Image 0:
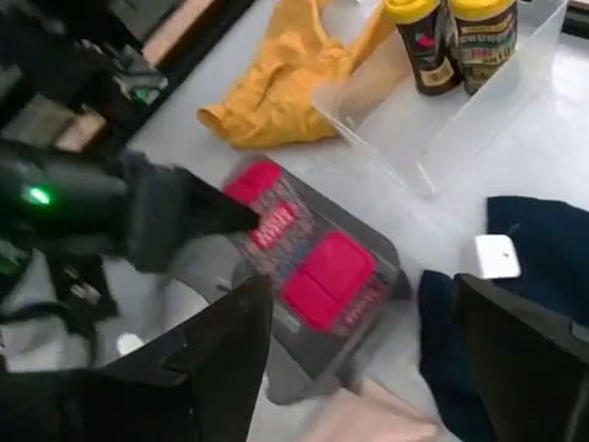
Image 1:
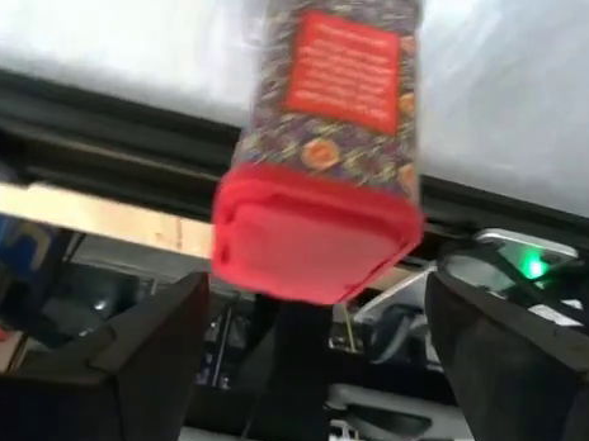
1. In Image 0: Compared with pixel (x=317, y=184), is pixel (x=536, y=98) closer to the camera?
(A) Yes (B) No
(A) Yes
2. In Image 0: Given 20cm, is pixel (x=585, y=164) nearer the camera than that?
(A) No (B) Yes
(A) No
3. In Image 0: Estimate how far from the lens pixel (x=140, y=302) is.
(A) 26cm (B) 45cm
(B) 45cm
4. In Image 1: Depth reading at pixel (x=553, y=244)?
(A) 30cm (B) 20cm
(B) 20cm
